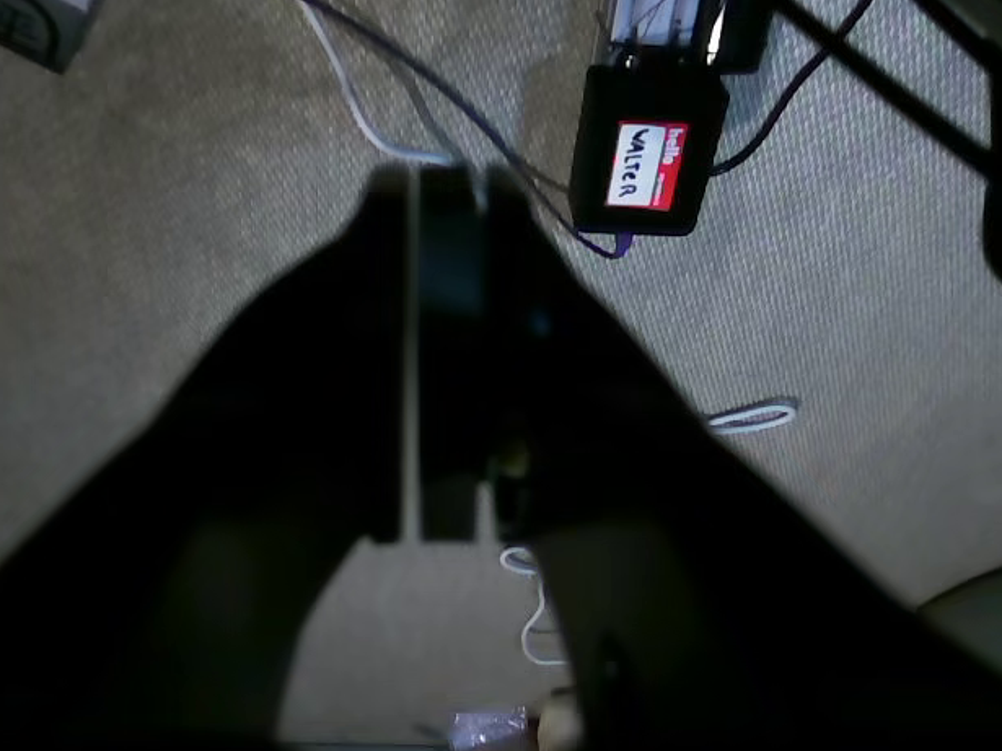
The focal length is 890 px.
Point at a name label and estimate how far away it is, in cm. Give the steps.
Location: (649, 162)
Edges: (639, 208), (654, 123)
Size in the image = sqrt((654 - 639)**2 + (208 - 123)**2) = 86 px
Physical size ~ 6.7 cm
Distance = focal length * physical size / size in the image = 890 * 6.7 / 86 = 69.3 cm
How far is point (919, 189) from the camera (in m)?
0.726
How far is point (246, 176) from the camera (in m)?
0.703
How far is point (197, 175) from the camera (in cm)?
70.2
